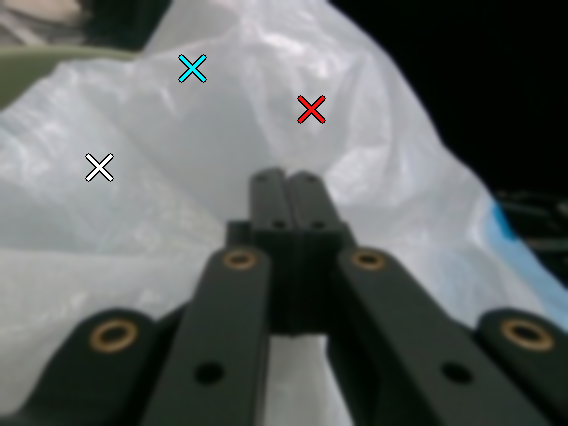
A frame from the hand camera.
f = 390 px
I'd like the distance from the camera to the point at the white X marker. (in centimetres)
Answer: 12.6 centimeters
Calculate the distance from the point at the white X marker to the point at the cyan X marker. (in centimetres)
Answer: 4.6 centimeters
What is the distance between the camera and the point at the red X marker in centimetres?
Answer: 13.2 centimeters
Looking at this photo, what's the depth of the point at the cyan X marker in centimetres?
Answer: 13.1 centimeters
